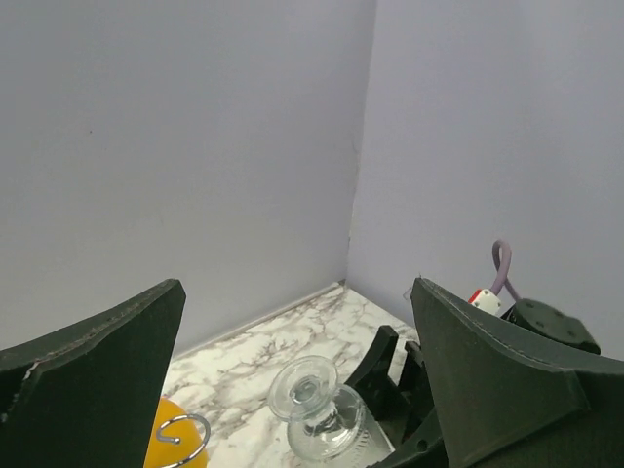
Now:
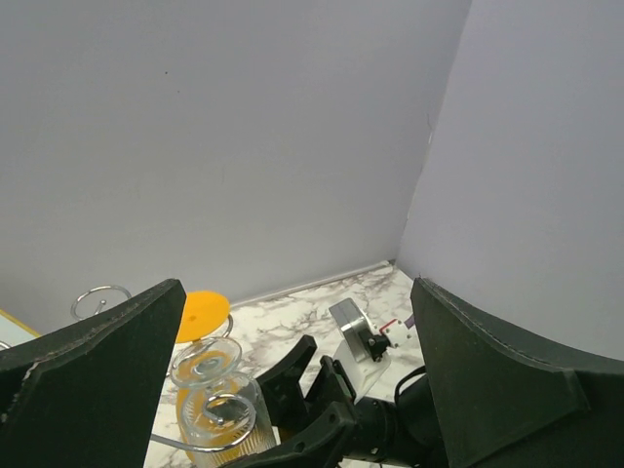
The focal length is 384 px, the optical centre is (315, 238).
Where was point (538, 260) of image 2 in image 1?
[470, 260]
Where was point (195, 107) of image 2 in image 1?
[124, 161]
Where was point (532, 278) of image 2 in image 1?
[468, 276]
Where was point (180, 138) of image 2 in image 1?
[113, 193]
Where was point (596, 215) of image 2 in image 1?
[509, 212]
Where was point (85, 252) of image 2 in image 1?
[22, 321]
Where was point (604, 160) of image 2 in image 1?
[506, 163]
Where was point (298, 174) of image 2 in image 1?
[237, 211]
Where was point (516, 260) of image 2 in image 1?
[451, 263]
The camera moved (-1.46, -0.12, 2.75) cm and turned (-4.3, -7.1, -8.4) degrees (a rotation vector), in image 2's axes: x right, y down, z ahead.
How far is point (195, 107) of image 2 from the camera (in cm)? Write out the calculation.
Match in image 1: (124, 161)
Lens distortion: small
With the camera's turn undone = (124, 161) rotated by (4.3, 7.1, 8.4) degrees = (192, 112)
Disparity in y = 112 − 107 = 5 px, too small to triangulate
Depth ≈ 60.4 cm
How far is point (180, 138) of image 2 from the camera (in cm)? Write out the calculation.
Match in image 1: (113, 193)
Lens distortion: small
With the camera's turn undone = (113, 193) rotated by (4.3, 7.1, 8.4) degrees = (178, 142)
Disparity in y = 142 − 138 = 4 px, too small to triangulate
Depth ≈ 61.9 cm
